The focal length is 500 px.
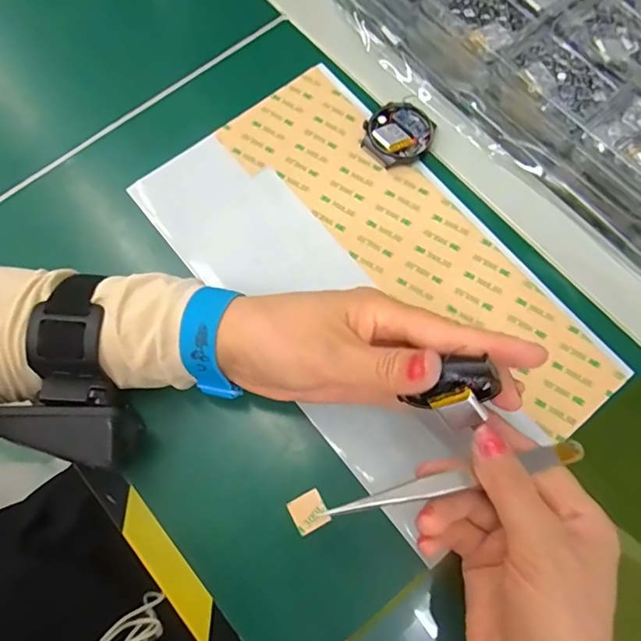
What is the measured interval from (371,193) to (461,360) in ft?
0.538

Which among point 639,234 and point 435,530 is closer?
point 435,530

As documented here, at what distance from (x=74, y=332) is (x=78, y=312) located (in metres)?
0.010

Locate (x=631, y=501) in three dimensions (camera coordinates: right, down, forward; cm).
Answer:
(25.9, 15.0, 41.4)

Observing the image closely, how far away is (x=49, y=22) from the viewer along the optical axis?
472mm

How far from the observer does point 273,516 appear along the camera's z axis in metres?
0.346

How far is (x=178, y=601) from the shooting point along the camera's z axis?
262mm

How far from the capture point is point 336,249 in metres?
0.325

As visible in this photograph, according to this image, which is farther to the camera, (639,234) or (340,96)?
(340,96)

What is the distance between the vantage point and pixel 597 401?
11.68 inches

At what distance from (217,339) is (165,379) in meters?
0.047

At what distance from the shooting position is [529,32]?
0.329m

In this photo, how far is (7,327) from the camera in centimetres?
24.4

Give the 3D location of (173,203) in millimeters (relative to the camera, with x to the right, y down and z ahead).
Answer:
(-99, -78, 335)

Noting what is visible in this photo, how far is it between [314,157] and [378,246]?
0.080 metres

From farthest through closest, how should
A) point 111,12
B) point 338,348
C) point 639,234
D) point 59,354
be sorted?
point 111,12
point 639,234
point 59,354
point 338,348

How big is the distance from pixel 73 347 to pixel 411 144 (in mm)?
245

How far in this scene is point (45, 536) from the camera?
396 mm

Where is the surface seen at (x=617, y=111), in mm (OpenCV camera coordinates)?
(188, -133, 315)

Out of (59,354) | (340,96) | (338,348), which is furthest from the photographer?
(340,96)

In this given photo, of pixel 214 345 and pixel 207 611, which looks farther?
pixel 207 611

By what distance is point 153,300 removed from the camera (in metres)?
0.241

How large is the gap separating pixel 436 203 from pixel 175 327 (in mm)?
195
